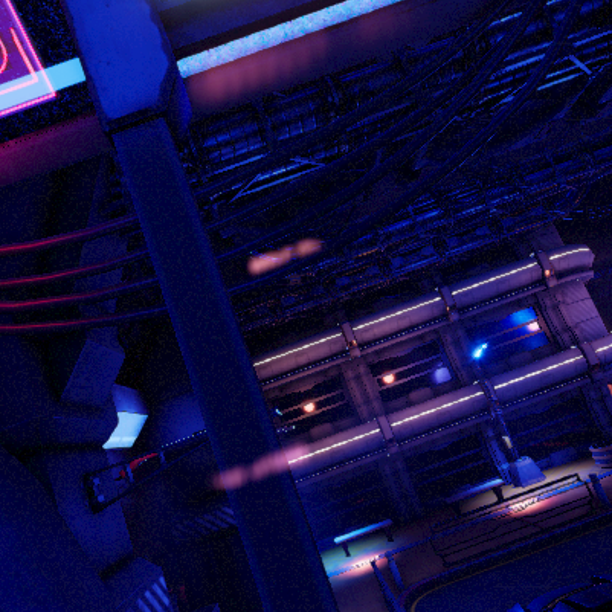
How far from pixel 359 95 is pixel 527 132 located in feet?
33.0

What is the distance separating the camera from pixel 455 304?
23280 millimetres

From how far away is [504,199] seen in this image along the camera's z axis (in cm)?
1703

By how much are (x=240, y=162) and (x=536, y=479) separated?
63.0ft

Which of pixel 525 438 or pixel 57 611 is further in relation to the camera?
pixel 525 438

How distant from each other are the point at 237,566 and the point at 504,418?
542 inches

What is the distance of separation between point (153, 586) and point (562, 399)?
70.1 ft

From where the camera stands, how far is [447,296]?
2333cm

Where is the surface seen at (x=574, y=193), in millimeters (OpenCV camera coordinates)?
(11510, -4752, 22417)

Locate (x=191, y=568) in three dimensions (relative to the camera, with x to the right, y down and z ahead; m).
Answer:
(-4.17, 9.54, 16.72)

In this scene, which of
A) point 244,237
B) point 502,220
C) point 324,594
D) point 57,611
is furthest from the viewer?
point 502,220

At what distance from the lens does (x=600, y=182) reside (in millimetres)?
29302

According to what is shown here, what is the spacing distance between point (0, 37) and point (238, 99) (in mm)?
2049

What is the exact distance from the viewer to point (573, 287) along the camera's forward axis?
82.0 ft

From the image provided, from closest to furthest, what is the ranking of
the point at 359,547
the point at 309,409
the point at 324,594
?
the point at 324,594 < the point at 359,547 < the point at 309,409

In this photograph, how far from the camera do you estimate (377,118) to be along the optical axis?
886cm

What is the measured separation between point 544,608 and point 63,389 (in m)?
8.24

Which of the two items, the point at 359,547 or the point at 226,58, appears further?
the point at 359,547

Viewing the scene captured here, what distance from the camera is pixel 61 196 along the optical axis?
7.63 meters

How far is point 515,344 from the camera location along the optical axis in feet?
79.3

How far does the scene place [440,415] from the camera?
72.1 feet

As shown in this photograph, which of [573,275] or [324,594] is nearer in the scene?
[324,594]

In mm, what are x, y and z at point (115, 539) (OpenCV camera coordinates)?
(-3098, 3792, 7430)
